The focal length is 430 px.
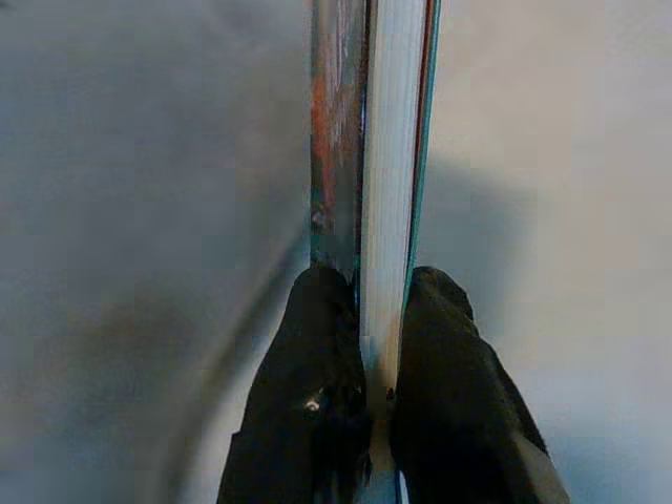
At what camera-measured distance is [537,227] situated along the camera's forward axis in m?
0.253

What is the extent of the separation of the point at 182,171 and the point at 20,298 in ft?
0.296

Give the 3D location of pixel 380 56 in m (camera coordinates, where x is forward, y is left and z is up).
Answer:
(0.065, -0.007, 0.029)

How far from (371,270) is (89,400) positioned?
0.180 meters

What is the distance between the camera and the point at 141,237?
8.04 inches

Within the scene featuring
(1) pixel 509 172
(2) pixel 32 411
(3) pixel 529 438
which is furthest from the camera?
(1) pixel 509 172

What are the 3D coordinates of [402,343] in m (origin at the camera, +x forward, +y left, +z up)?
(0.071, -0.011, -0.016)

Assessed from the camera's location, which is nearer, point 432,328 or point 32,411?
point 432,328

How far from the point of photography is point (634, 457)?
18.2 centimetres

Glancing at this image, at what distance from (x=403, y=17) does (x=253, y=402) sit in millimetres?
61

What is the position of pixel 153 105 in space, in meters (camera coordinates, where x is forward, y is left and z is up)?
(0.218, 0.093, 0.073)

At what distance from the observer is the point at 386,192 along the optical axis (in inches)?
2.65

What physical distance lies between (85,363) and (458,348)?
181 mm

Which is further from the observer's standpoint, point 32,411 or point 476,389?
point 32,411

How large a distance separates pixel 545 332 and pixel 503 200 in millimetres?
90

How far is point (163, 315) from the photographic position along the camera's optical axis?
213 millimetres

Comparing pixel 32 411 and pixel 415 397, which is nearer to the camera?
pixel 415 397

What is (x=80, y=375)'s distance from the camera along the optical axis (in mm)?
186

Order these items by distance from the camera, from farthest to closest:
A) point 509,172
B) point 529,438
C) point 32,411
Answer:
point 509,172 → point 32,411 → point 529,438

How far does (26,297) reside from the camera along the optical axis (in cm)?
17.7

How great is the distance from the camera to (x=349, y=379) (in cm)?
6.3

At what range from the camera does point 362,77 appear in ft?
0.224

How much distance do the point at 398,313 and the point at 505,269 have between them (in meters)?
0.196
